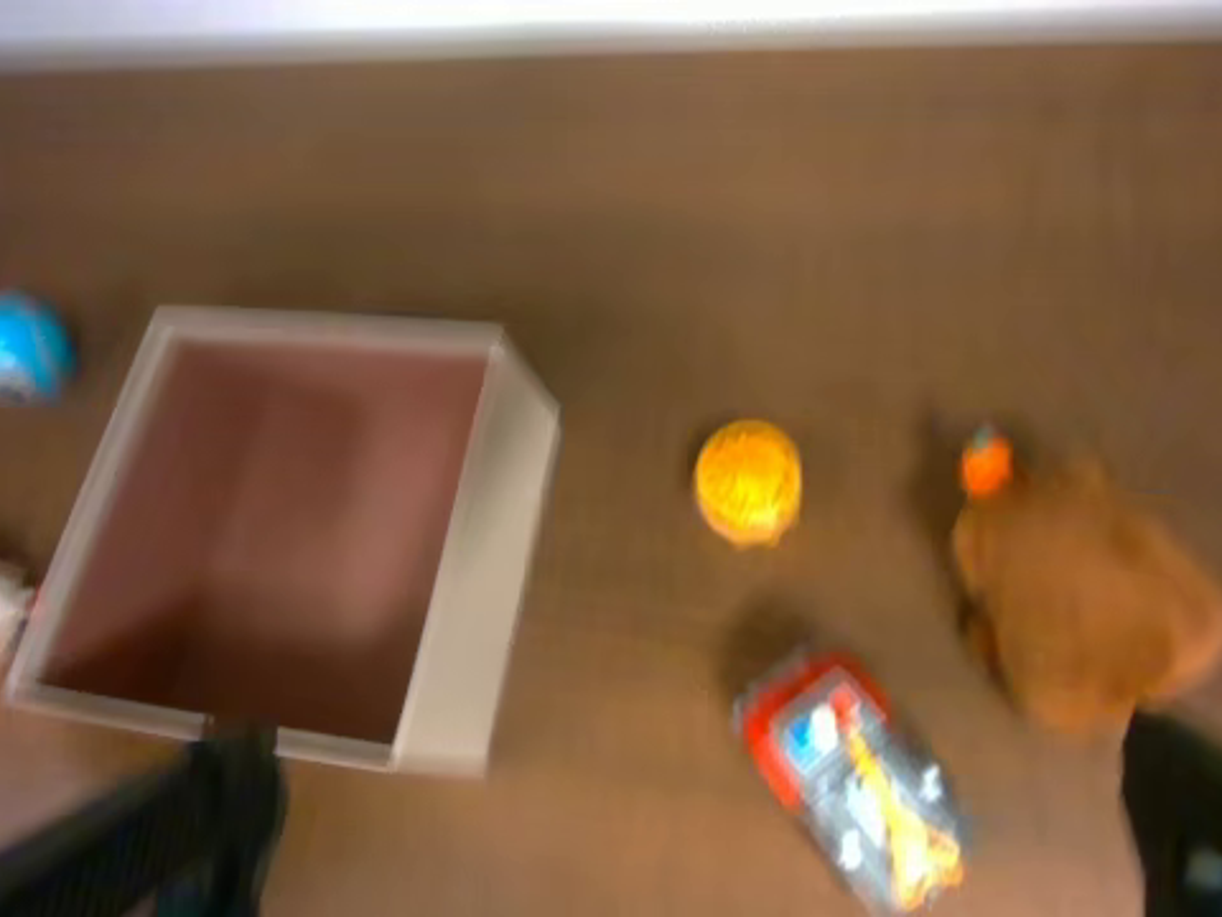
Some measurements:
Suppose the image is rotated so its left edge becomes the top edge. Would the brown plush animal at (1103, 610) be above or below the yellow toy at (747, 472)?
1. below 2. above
1. below
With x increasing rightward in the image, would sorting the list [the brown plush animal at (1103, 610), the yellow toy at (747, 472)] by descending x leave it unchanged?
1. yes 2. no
1. yes
